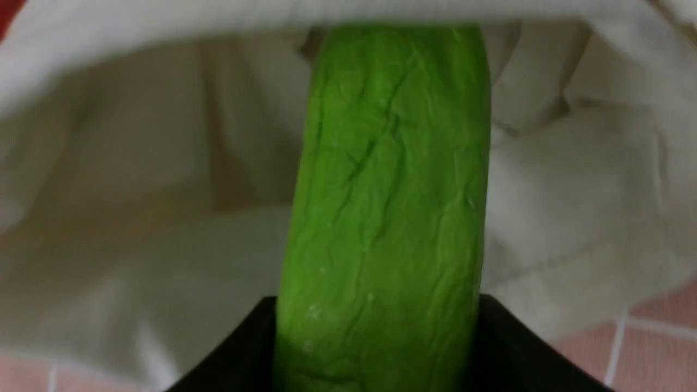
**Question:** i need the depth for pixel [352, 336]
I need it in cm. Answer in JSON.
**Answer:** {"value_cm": 8.3}

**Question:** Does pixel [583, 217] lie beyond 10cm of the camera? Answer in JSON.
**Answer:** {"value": true}

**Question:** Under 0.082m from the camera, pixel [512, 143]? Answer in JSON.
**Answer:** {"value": false}

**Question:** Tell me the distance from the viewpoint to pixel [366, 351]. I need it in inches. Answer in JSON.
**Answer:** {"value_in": 3.3}

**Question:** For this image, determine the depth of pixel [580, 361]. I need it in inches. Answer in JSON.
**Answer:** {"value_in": 7.4}

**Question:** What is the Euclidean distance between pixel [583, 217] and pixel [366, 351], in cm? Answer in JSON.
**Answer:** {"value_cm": 11.7}

